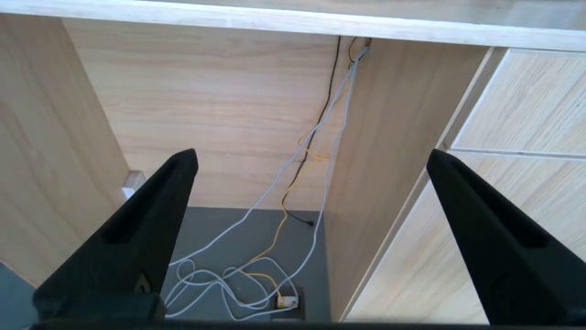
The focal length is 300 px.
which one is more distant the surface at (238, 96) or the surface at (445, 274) surface at (238, 96)
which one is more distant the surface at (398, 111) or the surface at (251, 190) surface at (251, 190)
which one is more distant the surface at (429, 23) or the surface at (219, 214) surface at (219, 214)
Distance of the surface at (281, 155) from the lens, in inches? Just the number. 40.4
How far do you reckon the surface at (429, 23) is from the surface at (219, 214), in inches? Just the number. 41.8
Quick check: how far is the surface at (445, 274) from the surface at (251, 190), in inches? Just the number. 28.3
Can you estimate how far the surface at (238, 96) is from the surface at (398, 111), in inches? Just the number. 19.6
